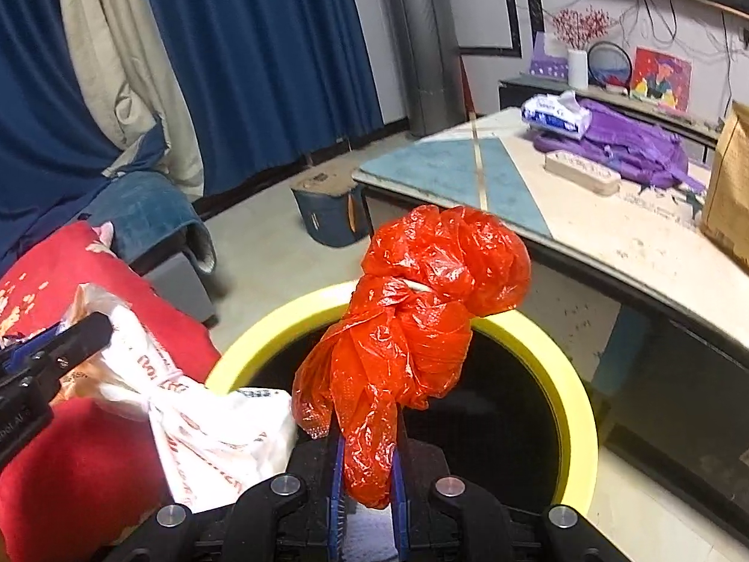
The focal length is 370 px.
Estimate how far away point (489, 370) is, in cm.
29.8
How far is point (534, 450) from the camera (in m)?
0.25
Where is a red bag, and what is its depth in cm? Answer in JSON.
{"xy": [434, 268], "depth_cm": 13.4}
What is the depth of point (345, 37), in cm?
162.1
